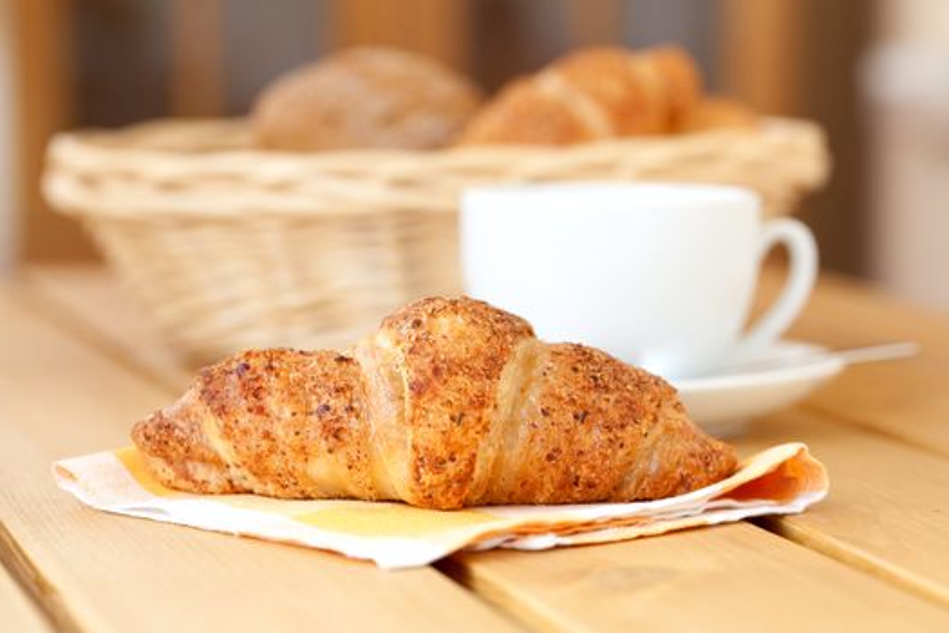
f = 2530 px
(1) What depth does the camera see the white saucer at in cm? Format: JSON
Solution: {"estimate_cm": 77.7}
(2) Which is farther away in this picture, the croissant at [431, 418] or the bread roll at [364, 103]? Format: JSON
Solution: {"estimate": "bread roll"}
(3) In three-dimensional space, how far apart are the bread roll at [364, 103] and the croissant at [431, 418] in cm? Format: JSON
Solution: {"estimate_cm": 35.8}
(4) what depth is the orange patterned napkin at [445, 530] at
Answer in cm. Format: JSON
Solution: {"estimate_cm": 65.7}
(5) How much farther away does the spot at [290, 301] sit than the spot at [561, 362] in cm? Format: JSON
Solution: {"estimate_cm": 23.5}
